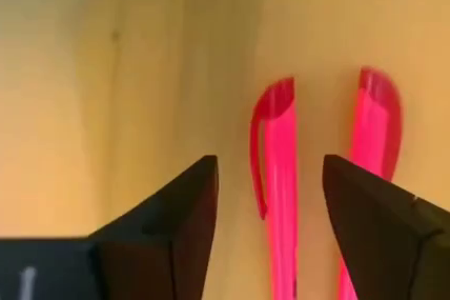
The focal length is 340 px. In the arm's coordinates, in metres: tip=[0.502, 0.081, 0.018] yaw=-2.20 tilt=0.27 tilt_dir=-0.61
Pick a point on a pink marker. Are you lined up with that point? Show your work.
Pink marker: pixel (275, 106)
Spot straight below the gripper: (270, 161)
Error right in the picture: about 0.002 m
Error up in the picture: about 0.020 m
Picture right, in the arm's axes = (cos(yaw), sin(yaw)) = (cos(-2.20), sin(-2.20)) = (-0.589, -0.808)
Picture up, in the arm's axes = (-sin(yaw), cos(yaw)) = (0.808, -0.589)
Move = error right * picture right + error up * picture up = 0.002 * (-0.589, -0.808) + 0.020 * (0.808, -0.589) = (0.015, -0.013) m
New position = tip + move = (0.502, 0.081) + (0.015, -0.013) = (0.517, 0.068) m
Length of the move = sqrt(0.015^2 + (-0.013)^2) = 0.01985 m
Lined up (within 0.02 m)? 0.01985 < 0.02, so yes
